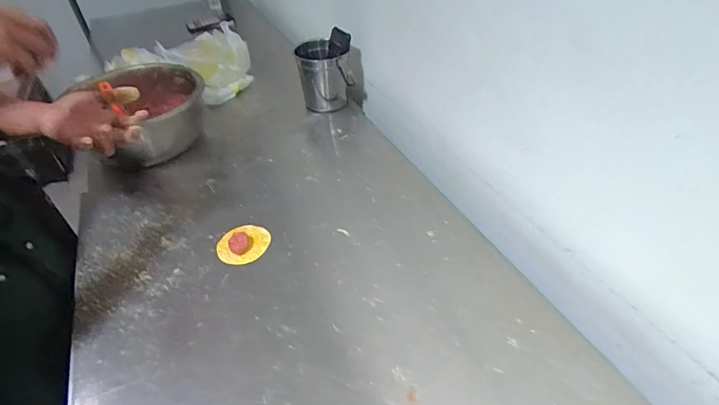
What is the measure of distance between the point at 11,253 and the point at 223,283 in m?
0.307

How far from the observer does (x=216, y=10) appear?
1606 millimetres

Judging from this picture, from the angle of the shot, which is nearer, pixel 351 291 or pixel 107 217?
pixel 351 291

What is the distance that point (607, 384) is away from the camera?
47.6 centimetres

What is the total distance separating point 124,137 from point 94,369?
0.308 metres

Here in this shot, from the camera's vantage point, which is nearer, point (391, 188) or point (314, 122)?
point (391, 188)

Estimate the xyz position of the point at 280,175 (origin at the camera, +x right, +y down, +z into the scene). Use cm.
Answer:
(-15.8, -5.4, 84.0)

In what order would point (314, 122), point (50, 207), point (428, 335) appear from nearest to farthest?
point (428, 335), point (50, 207), point (314, 122)

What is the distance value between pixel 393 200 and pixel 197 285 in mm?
351

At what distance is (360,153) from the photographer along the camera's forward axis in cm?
85.9

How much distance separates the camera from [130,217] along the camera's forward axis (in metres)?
0.760

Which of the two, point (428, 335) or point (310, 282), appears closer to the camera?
point (428, 335)

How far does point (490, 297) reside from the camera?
1.899ft

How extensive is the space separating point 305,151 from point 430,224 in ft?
1.097

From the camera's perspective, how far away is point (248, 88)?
1.155 meters

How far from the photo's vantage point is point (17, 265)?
0.616m

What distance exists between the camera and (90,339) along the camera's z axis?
57.0 cm

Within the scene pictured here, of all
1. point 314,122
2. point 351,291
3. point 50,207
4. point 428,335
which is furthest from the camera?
point 314,122

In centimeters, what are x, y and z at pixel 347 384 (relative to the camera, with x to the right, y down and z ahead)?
(-1.4, 22.0, 50.6)

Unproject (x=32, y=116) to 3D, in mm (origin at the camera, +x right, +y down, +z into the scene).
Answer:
(-474, -124, 608)

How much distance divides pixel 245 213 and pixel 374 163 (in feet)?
0.867

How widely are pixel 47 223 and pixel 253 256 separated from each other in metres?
0.369

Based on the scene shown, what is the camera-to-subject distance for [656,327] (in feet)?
1.604
